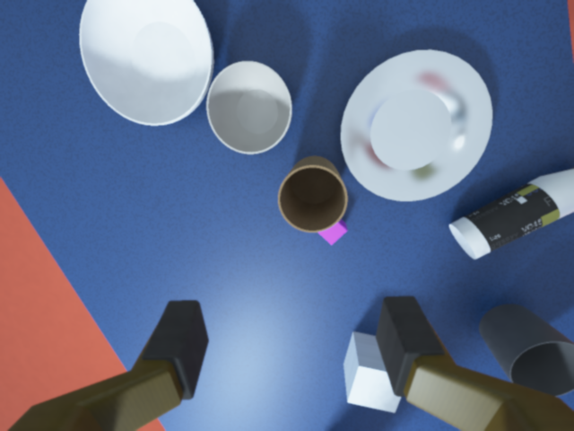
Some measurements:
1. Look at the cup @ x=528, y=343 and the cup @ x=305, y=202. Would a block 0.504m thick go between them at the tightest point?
No.
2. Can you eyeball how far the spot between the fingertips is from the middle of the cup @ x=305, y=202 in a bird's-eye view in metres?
About 0.007m.
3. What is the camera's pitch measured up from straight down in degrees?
About 19 deg.
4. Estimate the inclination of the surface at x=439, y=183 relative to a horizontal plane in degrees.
About 18 deg.
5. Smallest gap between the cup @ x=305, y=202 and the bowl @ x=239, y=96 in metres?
About 0.028m.
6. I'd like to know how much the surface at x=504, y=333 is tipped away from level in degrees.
About 86 deg.
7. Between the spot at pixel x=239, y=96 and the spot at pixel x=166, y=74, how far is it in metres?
About 0.083m.
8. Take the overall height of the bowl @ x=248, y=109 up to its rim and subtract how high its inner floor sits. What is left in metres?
About 0.040m.
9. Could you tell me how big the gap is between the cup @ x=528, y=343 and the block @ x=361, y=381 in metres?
About 0.099m.
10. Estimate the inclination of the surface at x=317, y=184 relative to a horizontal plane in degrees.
About 0 deg.
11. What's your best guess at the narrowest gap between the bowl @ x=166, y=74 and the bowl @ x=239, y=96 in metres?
About 0.007m.
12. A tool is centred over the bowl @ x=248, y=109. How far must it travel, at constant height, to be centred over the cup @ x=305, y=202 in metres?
About 0.098m.
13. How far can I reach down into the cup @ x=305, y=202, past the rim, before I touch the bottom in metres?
About 0.087m.
